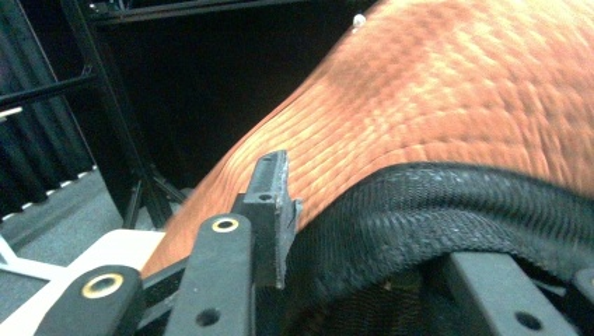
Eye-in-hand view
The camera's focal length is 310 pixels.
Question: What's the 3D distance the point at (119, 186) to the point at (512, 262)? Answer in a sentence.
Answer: They're about 1.59 metres apart.

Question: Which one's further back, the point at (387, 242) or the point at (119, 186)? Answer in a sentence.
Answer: It's the point at (119, 186).

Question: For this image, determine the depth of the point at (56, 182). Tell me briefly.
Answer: Around 2.04 metres.

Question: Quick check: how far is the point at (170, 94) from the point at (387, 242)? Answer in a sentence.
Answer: I get 1.51 metres.

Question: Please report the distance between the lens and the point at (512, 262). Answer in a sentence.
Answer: It's 0.06 metres away.

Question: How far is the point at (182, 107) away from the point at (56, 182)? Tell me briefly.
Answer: Looks like 1.31 metres.

